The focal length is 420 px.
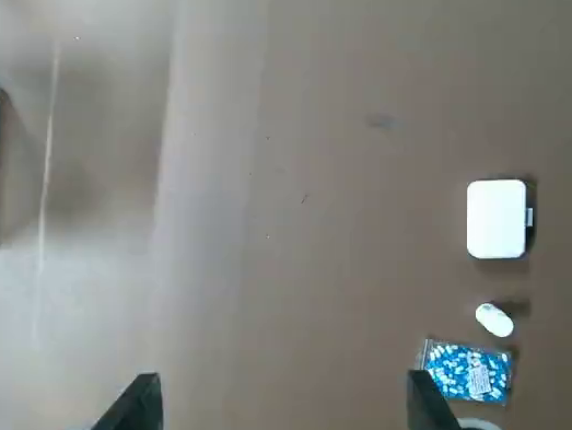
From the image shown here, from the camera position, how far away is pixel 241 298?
62.8cm

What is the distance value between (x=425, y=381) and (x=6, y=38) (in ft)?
2.35

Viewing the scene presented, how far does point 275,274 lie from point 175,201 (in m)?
0.18

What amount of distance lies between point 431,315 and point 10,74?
69.5cm

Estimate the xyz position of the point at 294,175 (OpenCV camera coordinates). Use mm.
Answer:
(13, -56, 607)

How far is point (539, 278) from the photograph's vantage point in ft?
1.96

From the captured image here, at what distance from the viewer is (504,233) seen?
1.863ft

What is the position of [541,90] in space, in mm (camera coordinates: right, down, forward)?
(359, -176, 575)

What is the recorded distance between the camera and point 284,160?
60.6 cm

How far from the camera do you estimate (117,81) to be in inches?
24.07

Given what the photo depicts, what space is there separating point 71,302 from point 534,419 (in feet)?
2.38

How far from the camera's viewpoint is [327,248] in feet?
2.01

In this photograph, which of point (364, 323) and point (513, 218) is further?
point (364, 323)

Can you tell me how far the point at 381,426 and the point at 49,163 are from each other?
627 millimetres

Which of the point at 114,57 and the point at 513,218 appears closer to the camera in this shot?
the point at 513,218

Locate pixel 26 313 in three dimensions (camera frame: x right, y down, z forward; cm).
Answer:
(-38.9, 14.8, 65.1)

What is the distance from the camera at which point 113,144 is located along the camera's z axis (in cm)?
61.9

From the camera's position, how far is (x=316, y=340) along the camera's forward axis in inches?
24.67

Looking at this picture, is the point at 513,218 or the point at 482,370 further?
the point at 482,370

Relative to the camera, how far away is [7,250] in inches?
25.35

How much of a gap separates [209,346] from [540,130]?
1.886 ft
